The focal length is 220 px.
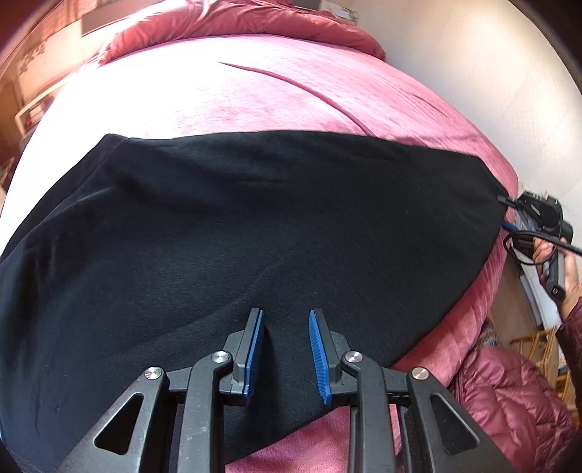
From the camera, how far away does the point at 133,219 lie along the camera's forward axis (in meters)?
0.14

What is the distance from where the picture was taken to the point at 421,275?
6.23 inches

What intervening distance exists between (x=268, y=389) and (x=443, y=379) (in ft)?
0.47

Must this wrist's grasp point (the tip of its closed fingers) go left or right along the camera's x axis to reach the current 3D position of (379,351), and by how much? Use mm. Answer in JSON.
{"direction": "right", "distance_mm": 60}

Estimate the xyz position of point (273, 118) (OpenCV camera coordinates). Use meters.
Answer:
(-0.013, -0.142, 0.203)

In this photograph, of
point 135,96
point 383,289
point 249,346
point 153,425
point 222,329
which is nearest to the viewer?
point 153,425

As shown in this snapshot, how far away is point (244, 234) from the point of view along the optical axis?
15.0 centimetres

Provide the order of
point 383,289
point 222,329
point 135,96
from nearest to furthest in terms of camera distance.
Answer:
point 222,329
point 383,289
point 135,96

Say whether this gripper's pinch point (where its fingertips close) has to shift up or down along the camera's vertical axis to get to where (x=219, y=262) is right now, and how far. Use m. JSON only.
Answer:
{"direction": "up", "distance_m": 0.029}

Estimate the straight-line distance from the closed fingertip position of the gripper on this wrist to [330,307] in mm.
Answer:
29

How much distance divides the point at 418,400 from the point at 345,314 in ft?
0.28

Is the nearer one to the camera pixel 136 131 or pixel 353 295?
pixel 353 295

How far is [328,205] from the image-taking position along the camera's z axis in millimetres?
172

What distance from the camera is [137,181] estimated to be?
13.9 cm

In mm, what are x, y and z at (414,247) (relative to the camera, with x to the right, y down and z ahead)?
(109, -5, 169)

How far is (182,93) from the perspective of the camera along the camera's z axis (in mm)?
215

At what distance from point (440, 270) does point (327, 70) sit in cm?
45.2

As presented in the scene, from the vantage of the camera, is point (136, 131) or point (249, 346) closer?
point (249, 346)

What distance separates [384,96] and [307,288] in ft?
1.44

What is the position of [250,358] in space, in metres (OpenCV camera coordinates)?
(-0.013, 0.040, 0.078)

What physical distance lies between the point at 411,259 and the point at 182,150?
206 mm

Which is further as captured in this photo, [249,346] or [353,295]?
[353,295]

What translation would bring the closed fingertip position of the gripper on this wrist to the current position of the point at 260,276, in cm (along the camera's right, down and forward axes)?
(-1.5, -2.1, 0.8)

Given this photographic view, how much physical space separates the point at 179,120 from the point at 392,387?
0.885 ft

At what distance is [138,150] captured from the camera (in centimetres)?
14.1

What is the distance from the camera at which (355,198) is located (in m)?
0.18

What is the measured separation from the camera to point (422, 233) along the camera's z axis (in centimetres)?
17.7
